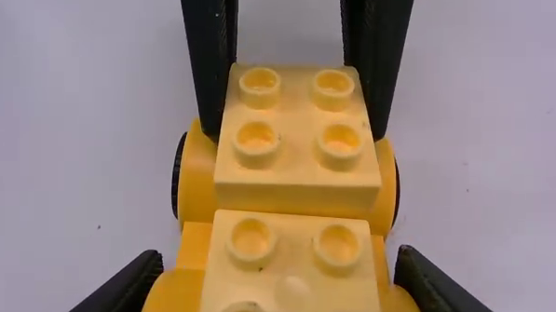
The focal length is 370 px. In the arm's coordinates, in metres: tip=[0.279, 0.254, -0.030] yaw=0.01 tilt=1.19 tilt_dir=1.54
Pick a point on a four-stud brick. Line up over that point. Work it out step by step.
Four-stud brick: pixel (297, 175)
Going straight down, the gripper lands at: (276, 269)
Gap right in the image ≈ 0.001 m
Gap up in the image ≈ 0.006 m
Image right, in the arm's axes = (cos(yaw), sin(yaw)) = (cos(0.01), sin(0.01)) = (1.000, 0.010)
Image up, in the arm's axes = (-sin(yaw), cos(yaw)) = (-0.010, 1.000)
Move = gap right × image right + gap up × image up = 0.001 × (1.000, 0.010) + 0.006 × (-0.010, 1.000) = (0.001, 0.006) m
Target = tip + move = (0.279, 0.254) + (0.001, 0.006) = (0.280, 0.260) m
Length of the move = √(0.001² + 0.006²) = 0.006 m
Lined up to begin with (within 0.02 m)? 0.006 < 0.02, so yes
